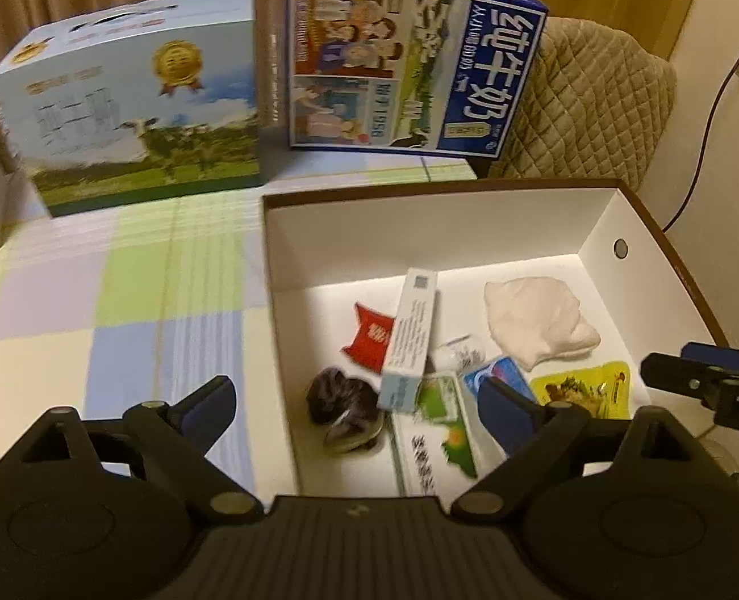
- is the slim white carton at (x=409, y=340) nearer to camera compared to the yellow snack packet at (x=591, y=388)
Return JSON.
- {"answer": true}
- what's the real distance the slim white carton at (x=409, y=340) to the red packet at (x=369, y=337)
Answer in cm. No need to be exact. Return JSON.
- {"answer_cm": 5}
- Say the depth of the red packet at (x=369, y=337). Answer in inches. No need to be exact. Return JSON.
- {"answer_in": 13}
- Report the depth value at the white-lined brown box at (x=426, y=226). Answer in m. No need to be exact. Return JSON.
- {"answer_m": 0.35}
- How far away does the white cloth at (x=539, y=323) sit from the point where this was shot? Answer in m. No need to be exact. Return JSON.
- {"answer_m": 0.35}
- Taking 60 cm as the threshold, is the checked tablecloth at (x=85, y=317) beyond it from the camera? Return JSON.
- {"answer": false}
